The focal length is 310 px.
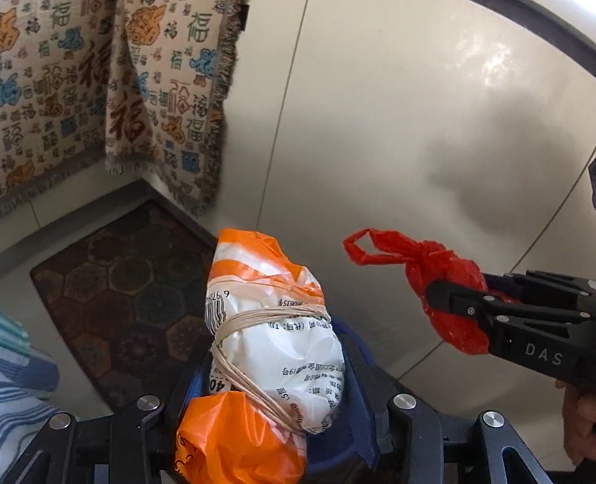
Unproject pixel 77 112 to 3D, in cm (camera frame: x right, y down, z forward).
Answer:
(-47.1, -29.6, 50.5)

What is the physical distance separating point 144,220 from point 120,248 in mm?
126

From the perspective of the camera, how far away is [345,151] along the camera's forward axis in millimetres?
410

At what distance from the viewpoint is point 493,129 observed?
279 mm

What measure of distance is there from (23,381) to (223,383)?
0.365 meters

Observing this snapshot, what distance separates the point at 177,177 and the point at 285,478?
623 millimetres

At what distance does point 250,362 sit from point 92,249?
80.4 cm

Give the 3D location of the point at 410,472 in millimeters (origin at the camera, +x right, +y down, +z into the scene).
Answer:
(25, 47, 48)

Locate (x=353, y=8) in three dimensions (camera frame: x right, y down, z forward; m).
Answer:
(0.074, -0.290, 0.299)

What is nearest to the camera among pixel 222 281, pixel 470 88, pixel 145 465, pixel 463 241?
pixel 145 465

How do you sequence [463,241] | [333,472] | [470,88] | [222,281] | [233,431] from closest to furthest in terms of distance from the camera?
[233,431] → [222,281] → [470,88] → [463,241] → [333,472]

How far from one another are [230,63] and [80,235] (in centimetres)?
63.1

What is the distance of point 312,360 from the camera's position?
0.306 feet

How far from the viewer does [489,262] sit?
0.347 meters

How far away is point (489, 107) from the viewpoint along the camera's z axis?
27.0 cm

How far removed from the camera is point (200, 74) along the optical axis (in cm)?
44.3

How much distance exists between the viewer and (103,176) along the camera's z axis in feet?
2.234

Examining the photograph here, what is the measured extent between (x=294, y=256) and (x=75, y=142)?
558 millimetres

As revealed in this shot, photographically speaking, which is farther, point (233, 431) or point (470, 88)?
point (470, 88)

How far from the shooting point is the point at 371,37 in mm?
309

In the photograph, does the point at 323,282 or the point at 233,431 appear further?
the point at 323,282

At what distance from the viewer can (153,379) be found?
19.98 inches

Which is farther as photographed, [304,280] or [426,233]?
[426,233]
